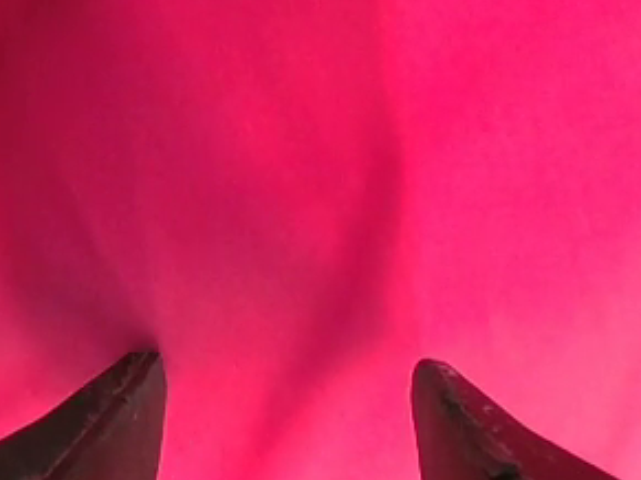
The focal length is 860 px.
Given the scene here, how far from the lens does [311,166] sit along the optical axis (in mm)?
138

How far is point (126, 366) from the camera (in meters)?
0.138

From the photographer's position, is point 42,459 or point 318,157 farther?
point 318,157

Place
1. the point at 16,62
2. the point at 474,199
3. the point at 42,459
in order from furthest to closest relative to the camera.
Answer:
the point at 474,199
the point at 16,62
the point at 42,459

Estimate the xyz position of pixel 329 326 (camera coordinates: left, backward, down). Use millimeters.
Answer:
(-1, -154, 16)

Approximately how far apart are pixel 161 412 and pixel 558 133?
0.082m

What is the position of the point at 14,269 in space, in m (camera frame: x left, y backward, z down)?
(0.050, -0.139, 0.005)

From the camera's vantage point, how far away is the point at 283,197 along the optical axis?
0.140 metres

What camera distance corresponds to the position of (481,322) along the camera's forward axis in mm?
158

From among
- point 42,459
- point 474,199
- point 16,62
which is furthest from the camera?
point 474,199

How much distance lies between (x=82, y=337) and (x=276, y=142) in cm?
4.9

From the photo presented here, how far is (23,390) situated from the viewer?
15.2cm

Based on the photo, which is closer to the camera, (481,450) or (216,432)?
(481,450)

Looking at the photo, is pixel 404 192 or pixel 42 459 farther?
pixel 404 192

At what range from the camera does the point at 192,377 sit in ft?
0.510

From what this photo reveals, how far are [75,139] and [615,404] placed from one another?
0.384ft

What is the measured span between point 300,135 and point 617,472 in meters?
0.107

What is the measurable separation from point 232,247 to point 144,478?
40mm

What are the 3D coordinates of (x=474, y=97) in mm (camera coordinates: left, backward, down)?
(-24, -135, -22)

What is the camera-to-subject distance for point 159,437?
14.7cm

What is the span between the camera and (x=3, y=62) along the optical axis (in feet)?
0.402

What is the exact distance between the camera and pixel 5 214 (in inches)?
5.30

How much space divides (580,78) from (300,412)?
0.077 metres
